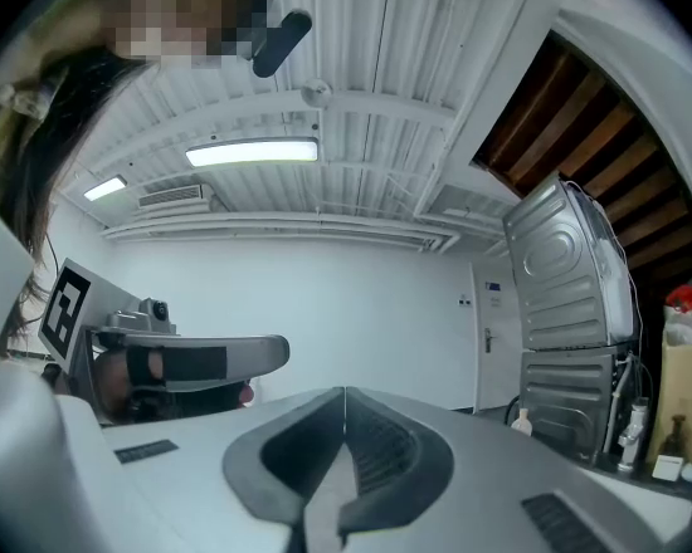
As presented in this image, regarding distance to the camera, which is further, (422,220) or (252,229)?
(252,229)

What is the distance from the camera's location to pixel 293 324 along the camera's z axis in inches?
81.79

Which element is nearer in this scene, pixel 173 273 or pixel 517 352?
pixel 517 352

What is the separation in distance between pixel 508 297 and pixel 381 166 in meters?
2.512

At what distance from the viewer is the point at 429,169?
66.58 inches

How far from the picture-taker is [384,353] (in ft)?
6.586

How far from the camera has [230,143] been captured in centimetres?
123.4

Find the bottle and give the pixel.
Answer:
(522, 419)

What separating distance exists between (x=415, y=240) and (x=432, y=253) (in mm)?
297

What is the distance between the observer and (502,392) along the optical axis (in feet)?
5.966

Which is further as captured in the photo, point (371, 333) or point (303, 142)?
point (371, 333)

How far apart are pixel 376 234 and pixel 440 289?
1.092m

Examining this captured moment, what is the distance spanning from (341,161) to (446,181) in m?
0.966

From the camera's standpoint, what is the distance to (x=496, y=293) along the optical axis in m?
2.293

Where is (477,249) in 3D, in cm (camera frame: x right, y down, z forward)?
(195.8, -43.8, 251.8)

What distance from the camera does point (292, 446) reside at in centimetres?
5.8

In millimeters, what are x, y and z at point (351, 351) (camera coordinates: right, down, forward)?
(61, 827, 2003)

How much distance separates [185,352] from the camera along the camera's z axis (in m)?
0.081
